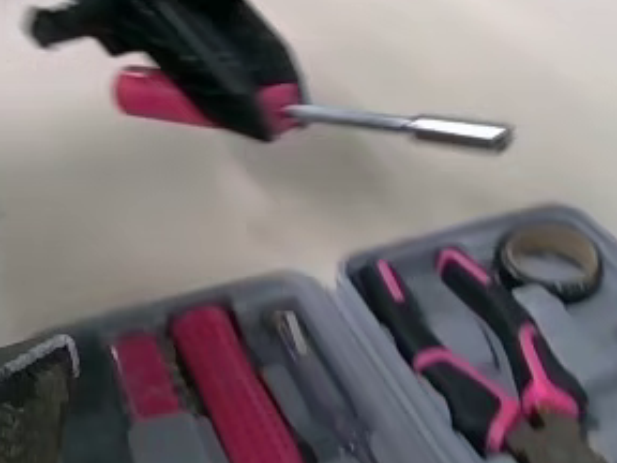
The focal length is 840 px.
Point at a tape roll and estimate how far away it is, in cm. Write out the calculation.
Pixel: (549, 241)
Edges: (500, 243), (602, 275)
Size in pixels = √((602 - 500)² + (275 - 243)²) = 107 px
Real size ≈ 4.2 cm
Depth = focal length × real size / size in pixels = 840 × 4.2 / 107 = 33.0 cm
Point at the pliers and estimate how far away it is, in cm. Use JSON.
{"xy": [530, 423], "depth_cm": 27.8}
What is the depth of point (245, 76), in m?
0.341
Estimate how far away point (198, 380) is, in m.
0.299
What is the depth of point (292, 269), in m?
0.365
